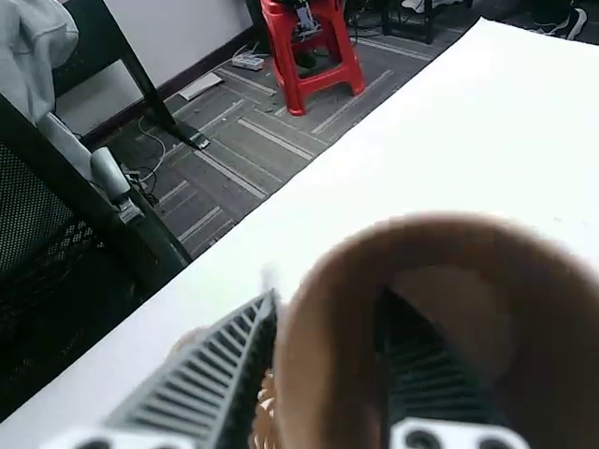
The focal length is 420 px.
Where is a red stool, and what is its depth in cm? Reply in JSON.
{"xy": [279, 16], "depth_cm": 134.2}
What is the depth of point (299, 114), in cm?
156.3
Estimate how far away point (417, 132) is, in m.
0.40
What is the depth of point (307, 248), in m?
0.35
